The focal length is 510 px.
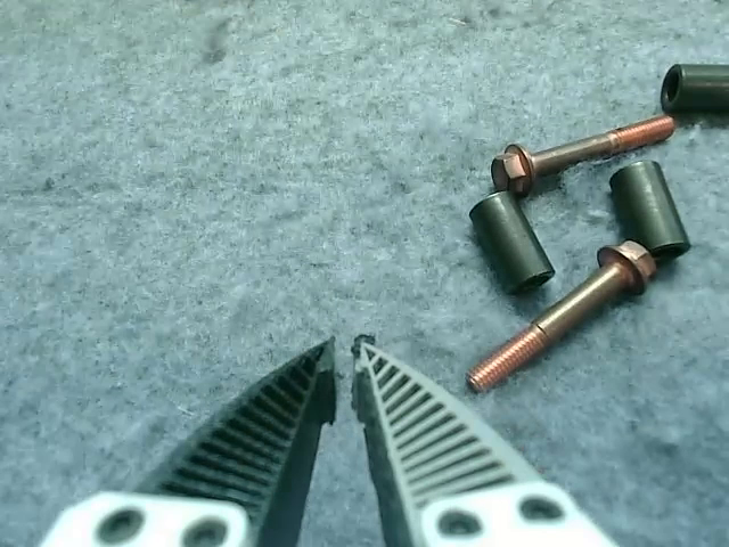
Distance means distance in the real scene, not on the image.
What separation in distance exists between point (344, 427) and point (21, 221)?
0.528 feet

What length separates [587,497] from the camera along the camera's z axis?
0.160m

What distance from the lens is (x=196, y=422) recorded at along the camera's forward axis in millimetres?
177

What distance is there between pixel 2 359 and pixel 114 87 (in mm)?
129

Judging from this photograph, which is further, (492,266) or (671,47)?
(671,47)

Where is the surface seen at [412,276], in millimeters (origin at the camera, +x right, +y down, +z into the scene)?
(18, 1, 192)

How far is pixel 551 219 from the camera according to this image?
0.197 meters

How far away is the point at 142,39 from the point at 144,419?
182mm

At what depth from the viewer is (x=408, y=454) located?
0.089 meters

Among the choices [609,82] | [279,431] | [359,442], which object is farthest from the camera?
[609,82]

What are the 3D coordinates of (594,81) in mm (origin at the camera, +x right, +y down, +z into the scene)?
(98, -82, 221)

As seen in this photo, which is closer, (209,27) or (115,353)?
(115,353)

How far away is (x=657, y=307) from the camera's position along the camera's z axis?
0.591ft

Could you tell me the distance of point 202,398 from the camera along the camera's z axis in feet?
0.592

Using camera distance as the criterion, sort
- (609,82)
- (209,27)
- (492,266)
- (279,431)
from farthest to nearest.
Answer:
1. (209,27)
2. (609,82)
3. (492,266)
4. (279,431)

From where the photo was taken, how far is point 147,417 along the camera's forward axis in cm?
17.9

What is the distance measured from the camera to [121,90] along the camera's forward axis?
0.784ft

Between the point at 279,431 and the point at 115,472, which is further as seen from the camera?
the point at 115,472

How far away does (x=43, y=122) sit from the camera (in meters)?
0.235

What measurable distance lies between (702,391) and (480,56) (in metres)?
0.161

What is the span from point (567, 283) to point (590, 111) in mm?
79

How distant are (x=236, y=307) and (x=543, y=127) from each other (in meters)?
0.144

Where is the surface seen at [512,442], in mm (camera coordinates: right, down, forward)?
(48, 55, 167)
